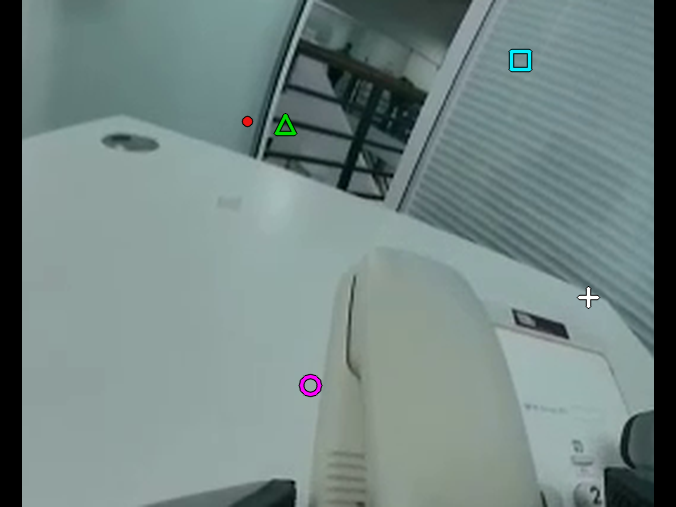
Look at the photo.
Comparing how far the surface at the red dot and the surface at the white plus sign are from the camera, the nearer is the surface at the white plus sign.
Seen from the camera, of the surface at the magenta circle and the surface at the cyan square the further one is the surface at the cyan square.
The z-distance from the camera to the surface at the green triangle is one thousand seven hundred seventy-three millimetres.
